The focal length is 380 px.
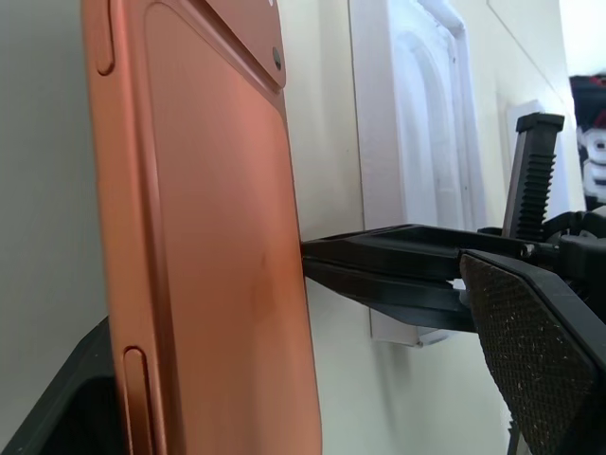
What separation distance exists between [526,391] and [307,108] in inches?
4.92

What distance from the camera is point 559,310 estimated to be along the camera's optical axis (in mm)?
62

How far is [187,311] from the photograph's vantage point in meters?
0.062

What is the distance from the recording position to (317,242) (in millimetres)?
122

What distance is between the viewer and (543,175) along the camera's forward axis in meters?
0.141

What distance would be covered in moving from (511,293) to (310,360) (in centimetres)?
6.6

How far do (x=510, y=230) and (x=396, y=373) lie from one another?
8.8cm

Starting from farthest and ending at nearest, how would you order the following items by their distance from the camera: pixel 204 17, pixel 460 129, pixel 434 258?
pixel 460 129
pixel 434 258
pixel 204 17

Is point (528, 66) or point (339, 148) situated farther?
point (528, 66)

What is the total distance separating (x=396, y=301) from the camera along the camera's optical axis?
4.65 inches

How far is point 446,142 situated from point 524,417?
0.189m

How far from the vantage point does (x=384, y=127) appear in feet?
0.551

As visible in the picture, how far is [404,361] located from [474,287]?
11.0cm

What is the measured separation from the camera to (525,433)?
0.069 m

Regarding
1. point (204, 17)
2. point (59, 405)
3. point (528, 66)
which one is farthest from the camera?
point (528, 66)

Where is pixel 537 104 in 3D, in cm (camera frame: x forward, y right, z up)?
(33.5, 21.2, 11.3)

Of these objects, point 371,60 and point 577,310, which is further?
point 371,60

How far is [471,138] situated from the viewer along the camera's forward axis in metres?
0.230

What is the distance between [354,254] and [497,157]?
257 mm

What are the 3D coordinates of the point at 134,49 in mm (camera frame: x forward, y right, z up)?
(54, -25, 26)

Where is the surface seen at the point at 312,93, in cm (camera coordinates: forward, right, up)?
(15.9, 0.4, 5.8)

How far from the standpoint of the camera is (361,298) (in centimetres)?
12.0

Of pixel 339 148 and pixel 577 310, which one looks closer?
pixel 577 310
